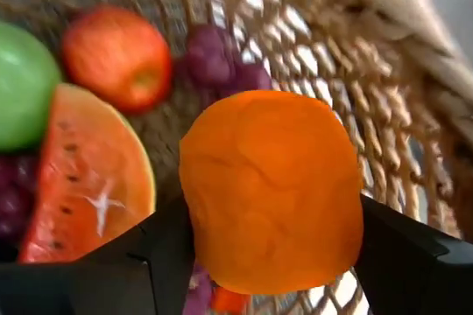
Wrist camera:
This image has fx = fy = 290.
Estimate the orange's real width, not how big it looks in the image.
Approximately 5.4 centimeters.
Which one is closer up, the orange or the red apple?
The orange.
